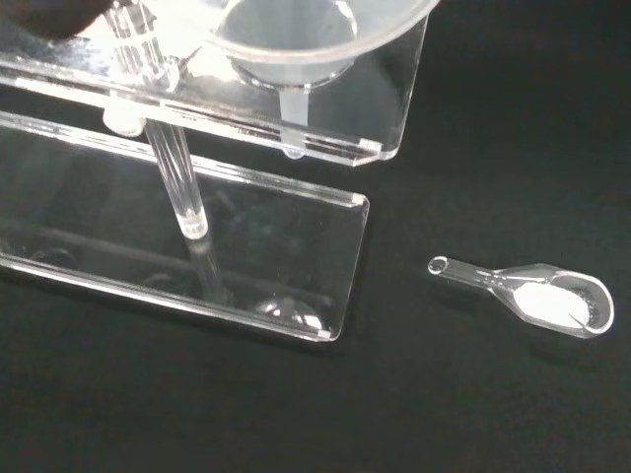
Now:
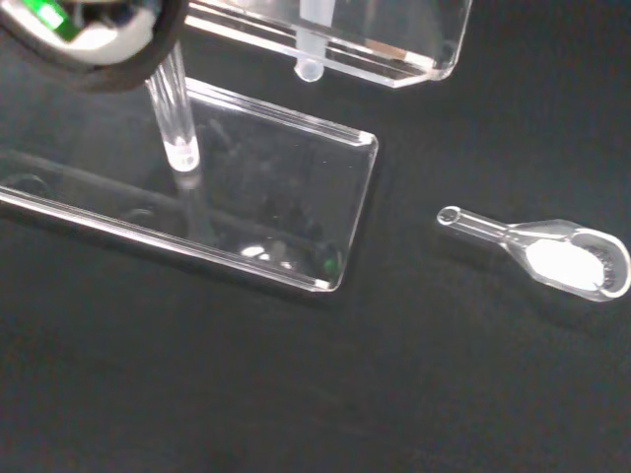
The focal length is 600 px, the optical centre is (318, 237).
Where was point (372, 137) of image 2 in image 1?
[363, 198]
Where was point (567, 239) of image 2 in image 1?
[548, 282]
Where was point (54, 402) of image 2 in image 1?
[84, 456]
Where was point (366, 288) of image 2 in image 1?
[365, 336]
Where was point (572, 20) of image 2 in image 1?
[543, 80]
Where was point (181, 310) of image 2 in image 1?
[197, 365]
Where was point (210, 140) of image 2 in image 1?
[217, 209]
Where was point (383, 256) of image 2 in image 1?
[379, 306]
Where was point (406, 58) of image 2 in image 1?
[360, 144]
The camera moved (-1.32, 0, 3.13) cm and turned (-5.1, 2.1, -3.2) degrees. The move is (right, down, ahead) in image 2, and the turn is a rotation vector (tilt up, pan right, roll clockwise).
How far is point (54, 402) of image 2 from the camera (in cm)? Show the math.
In image 1: (84, 456)
Lens distortion: small
With the camera's turn undone = (84, 456) rotated by (5.1, -2.1, 3.2) degrees = (55, 386)
Parallax in y = 386 − 402 = -16 px
Pixels from centre = 386 − 237 = 149 px
Depth = (focal length × move down − pixels from centre × move ahead) / parallax = (600 × 0 − 149 × 3.13) / (-16) = (0 − 466.37) / (-16) = -466.37 / (-16) = 29.1 cm
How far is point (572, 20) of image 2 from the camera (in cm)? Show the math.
In image 1: (543, 80)
Lens distortion: small
With the camera's turn undone = (543, 80) rotated by (5.1, -2.1, 3.2) degrees = (534, 37)
Parallax in x = 534 − 572 = -38 px
Pixels from centre = 534 − 318 = 216 px
Depth = (focal length × move right − pixels from centre × move ahead) / parallax = (600 × (-1.32) − 216 × 3.13) / (-38) = (-792 − 676.08) / (-38) = -1468.08 / (-38) = 38.6 cm
